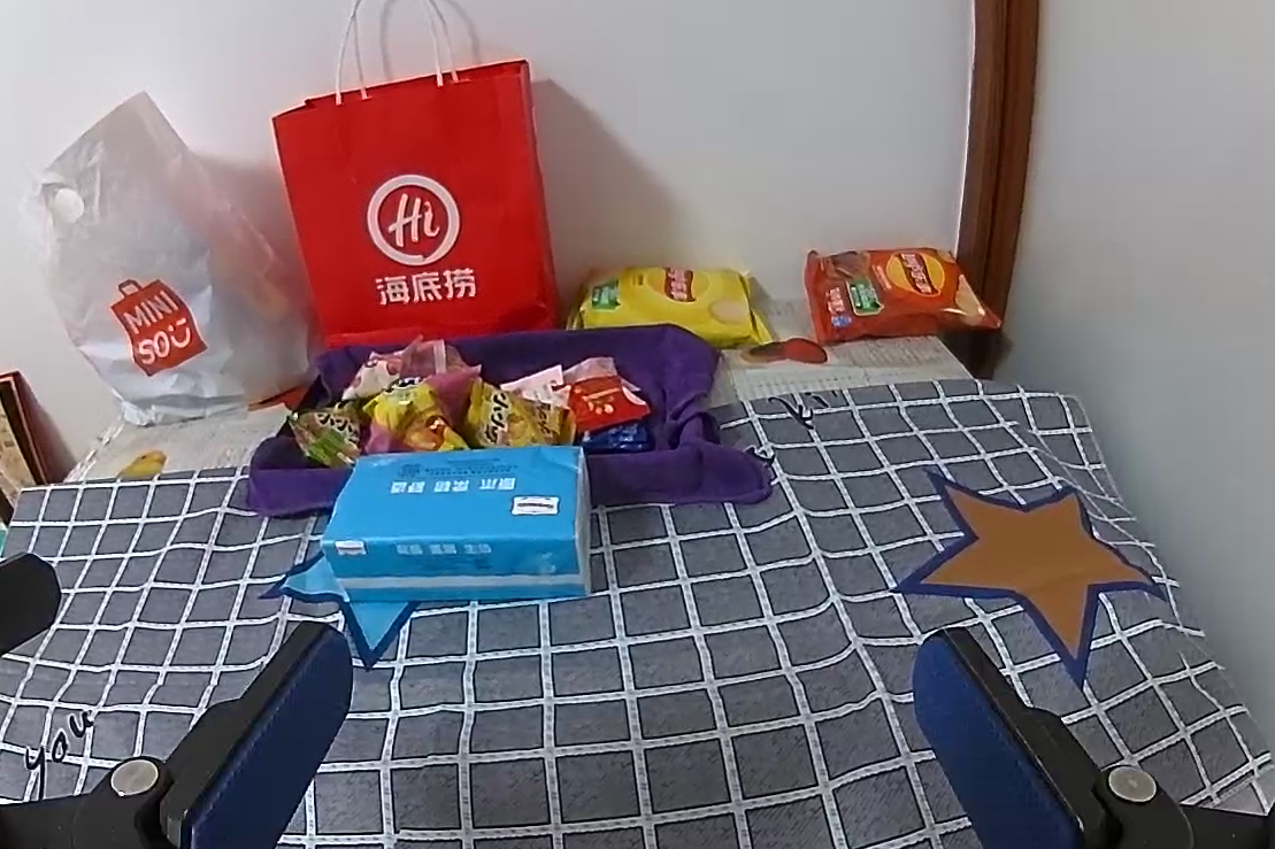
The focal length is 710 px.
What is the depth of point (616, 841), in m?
0.285
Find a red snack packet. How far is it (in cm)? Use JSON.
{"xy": [884, 291], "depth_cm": 67.3}
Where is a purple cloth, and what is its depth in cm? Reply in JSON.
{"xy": [667, 363], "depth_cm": 61.2}
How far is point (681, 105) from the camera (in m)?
0.638
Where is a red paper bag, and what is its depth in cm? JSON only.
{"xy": [412, 182], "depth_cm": 55.8}
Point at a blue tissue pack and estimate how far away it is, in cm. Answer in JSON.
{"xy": [462, 524], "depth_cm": 39.0}
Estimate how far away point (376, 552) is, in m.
0.388
